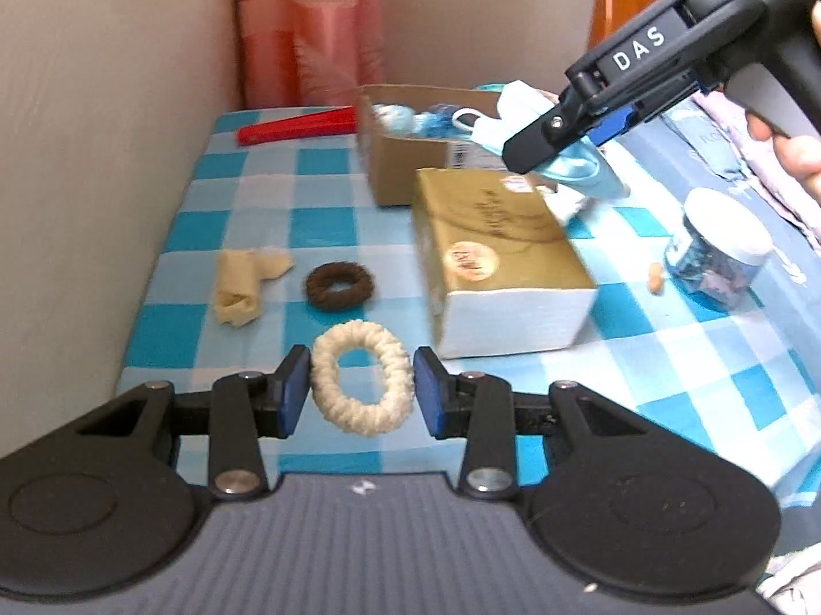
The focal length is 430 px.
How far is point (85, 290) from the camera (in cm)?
20.7
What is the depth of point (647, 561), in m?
0.04
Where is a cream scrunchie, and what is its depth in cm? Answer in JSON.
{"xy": [350, 414], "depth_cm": 13.6}
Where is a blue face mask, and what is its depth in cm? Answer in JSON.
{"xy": [580, 167], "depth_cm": 18.1}
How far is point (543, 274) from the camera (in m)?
0.23
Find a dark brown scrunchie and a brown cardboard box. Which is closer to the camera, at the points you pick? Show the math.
Dark brown scrunchie: at (318, 286), depth ≈ 28.7 cm
Brown cardboard box: at (506, 281), depth ≈ 22.6 cm
Compare the depths: 22.6 < 28.7
Closer to the camera: brown cardboard box
